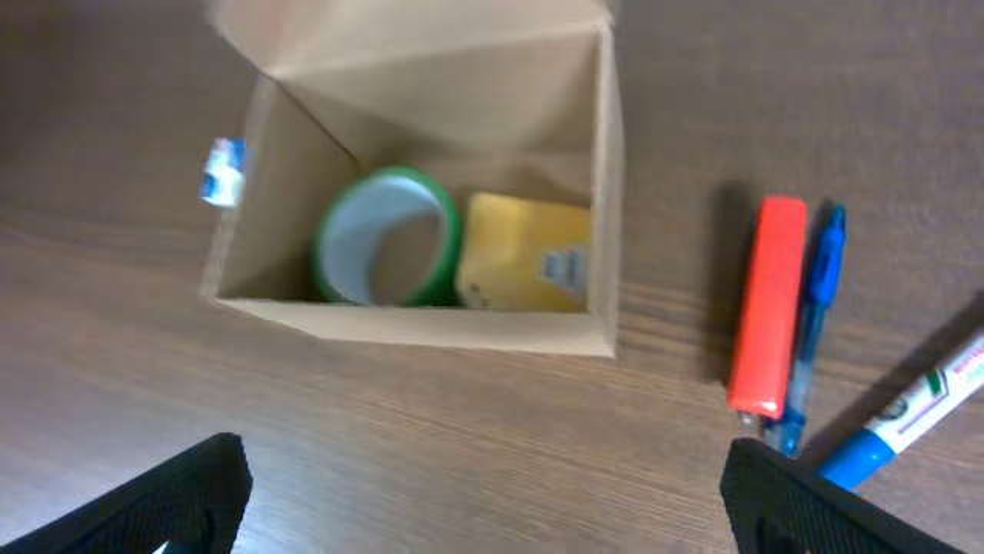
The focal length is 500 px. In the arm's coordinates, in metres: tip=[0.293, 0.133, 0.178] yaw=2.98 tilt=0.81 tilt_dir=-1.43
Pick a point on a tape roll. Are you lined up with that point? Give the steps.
Tape roll: pixel (397, 197)
Spot straight below the gripper: (593, 453)
Gap right in the image ≈ -0.109 m
Gap up in the image ≈ 0.150 m
Image right, in the arm's axes = (cos(yaw), sin(yaw)) = (cos(2.98), sin(2.98)) = (-0.987, 0.161)
Image up, in the arm's axes = (-sin(yaw), cos(yaw)) = (-0.161, -0.987)
Move = gap right × image right + gap up × image up = -0.109 × (-0.987, 0.161) + 0.150 × (-0.161, -0.987) = (0.083, -0.166) m
Goal = tip + move = (0.293, 0.133) + (0.083, -0.166) = (0.376, -0.033) m
Length of the move = √(0.083² + (-0.166)²) = 0.186 m
Lined up (within 0.02 m)? 0.186 ≥ 0.02, so no
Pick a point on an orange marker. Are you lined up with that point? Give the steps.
Orange marker: pixel (763, 351)
Spot straight below the gripper: (593, 453)
Gap right in the image ≈ 0.083 m
Gap up in the image ≈ 0.045 m
Image right, in the arm's axes = (cos(yaw), sin(yaw)) = (cos(2.98), sin(2.98)) = (-0.987, 0.161)
Image up, in the arm's axes = (-sin(yaw), cos(yaw)) = (-0.161, -0.987)
Move = gap right × image right + gap up × image up = 0.083 × (-0.987, 0.161) + 0.045 × (-0.161, -0.987) = (-0.089, -0.031) m
Goal = tip + move = (0.293, 0.133) + (-0.089, -0.031) = (0.204, 0.102) m
Length of the move = √((-0.089)² + (-0.031)²) = 0.094 m
Lined up (within 0.02 m)? 0.094 ≥ 0.02, so no
